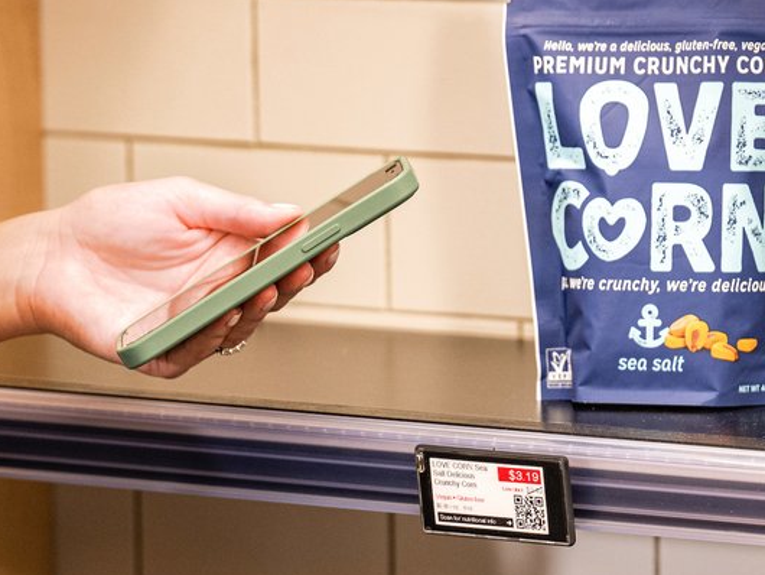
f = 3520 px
How much distance separates the camera from the smartphone? 1.34 metres
How much distance separates the camera from point column 614, row 48? 1.51 metres
How much distance separates the camera from the blue snack bag at column 670, row 163? 1.51 metres
